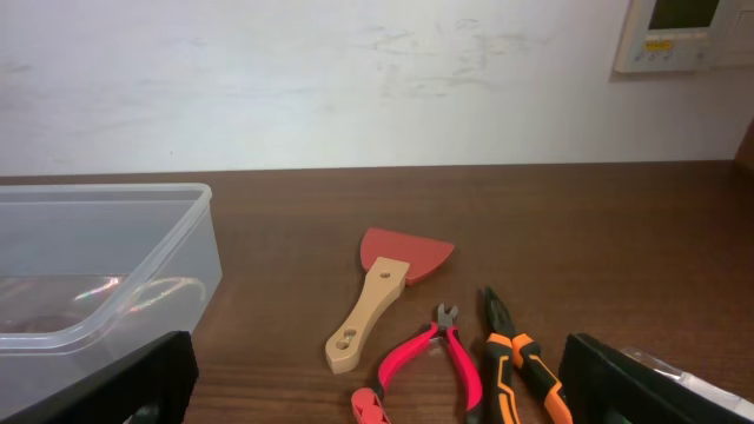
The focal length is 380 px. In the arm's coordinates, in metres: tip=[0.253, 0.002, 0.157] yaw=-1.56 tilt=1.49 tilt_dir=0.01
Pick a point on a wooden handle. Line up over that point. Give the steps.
Wooden handle: at (385, 276)
Going straight down, the gripper lands: below the picture
Error right in the picture ≈ 0.005 m
Error up in the picture ≈ 0.224 m
Picture right, in the arm's axes = (cos(yaw), sin(yaw)) = (cos(-1.56), sin(-1.56)) = (0.011, -1.000)
Picture up, in the arm's axes = (-sin(yaw), cos(yaw)) = (1.000, 0.011)
Move = error right × picture right + error up × picture up = 0.005 × (0.011, -1.000) + 0.224 × (1.000, 0.011) = (0.224, -0.003) m
Target = tip + move = (0.253, 0.002) + (0.224, -0.003) = (0.477, -0.001) m
Length of the move = √(0.224² + (-0.003)²) = 0.224 m
Lined up already (within 0.02 m)? 0.224 ≥ 0.02, so no
